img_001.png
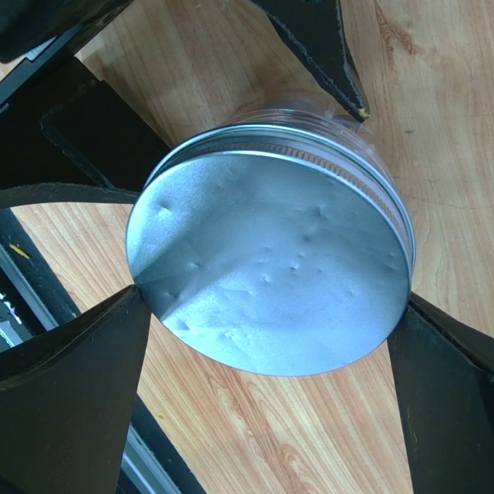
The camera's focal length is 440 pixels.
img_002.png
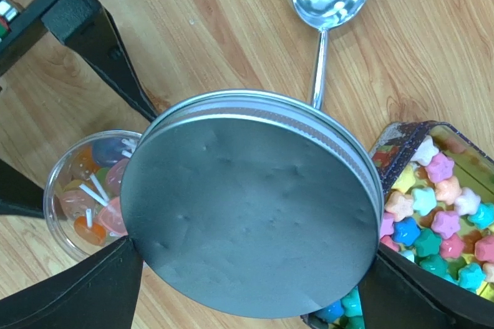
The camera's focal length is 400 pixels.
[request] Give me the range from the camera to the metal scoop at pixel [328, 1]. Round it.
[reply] 10 inches
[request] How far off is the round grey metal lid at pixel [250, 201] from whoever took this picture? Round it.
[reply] 5 inches
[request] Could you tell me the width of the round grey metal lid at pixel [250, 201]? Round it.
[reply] 3 inches
